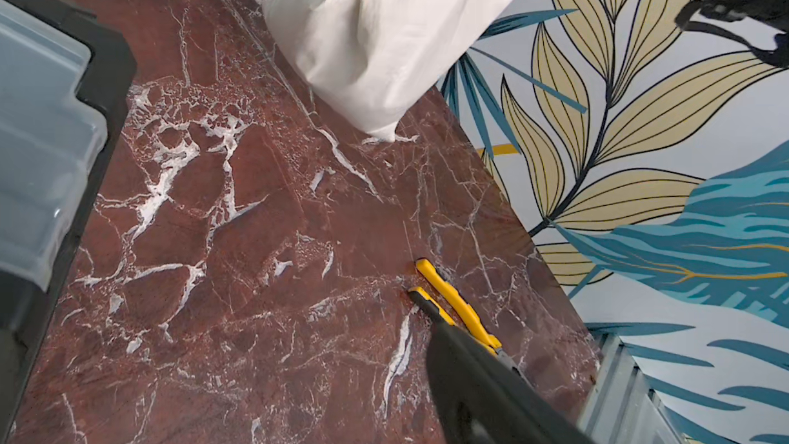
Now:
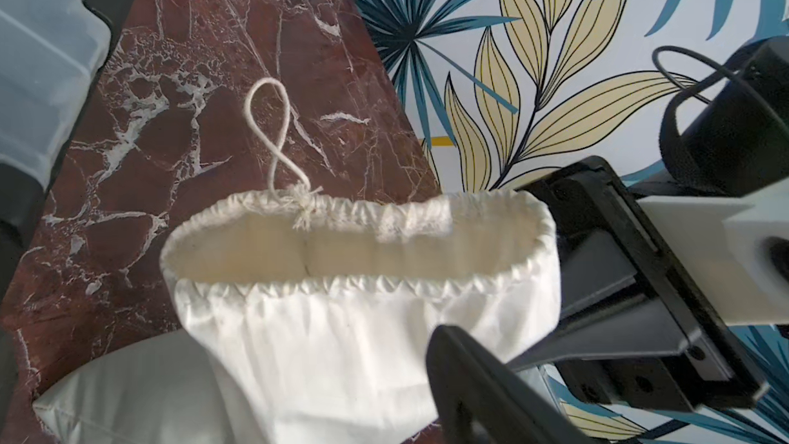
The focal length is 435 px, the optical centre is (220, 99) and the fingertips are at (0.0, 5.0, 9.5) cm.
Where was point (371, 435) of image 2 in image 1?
out of view
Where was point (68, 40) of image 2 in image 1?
[63, 135]
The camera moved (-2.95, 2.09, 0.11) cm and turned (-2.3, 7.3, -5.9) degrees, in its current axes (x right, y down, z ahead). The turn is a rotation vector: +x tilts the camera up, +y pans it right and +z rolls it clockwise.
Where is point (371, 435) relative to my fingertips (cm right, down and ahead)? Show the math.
In image 1: out of view, so can't triangulate
Estimated depth ≈ 16.6 cm
Right of the camera ≈ 5.8 cm
Down from the camera ≈ 12.1 cm
From the fingertips = (right, down, depth) - fingertips = (5.8, 12.1, 16.6) - (0.0, 5.0, 9.5) = (5.8, 7.1, 7.1) cm
Is that point where the fingertips would close? no
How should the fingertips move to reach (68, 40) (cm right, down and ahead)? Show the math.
In image 1: (63, 135)
Lens distortion: small
Corrected for the turn = (63, 135) rotated by (2.3, -7.3, 5.9) degrees = (-5, 99)
Parallax in x = -5 - 68 = -73 px
Pixels from centre = -5 - 220 = -225 px
Depth = (focal length * move right - pixels from centre * move ahead) / parallax = (435 * (-2.95) - (-225) * 0.11) / (-73) = (-1283.25 - (-24.75)) / (-73) = -1258.5 / (-73) = 17.2 cm
Right of the camera ≈ -6.0 cm
Down from the camera ≈ -2.2 cm
From the fingertips = (right, down, depth) - fingertips = (-6.0, -2.2, 17.2) - (0.0, 5.0, 9.5) = (-6.0, -7.2, 7.7) cm
Is that point where the fingertips would close? no
